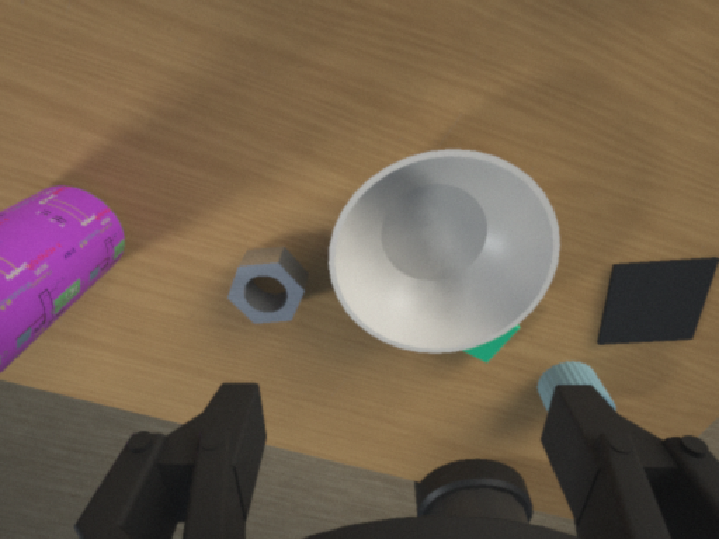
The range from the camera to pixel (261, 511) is 179 cm.
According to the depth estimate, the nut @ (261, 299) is 27 cm from the camera.
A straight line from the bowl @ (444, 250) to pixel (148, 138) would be 17 cm long.
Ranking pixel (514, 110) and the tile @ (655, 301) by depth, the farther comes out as the tile @ (655, 301).
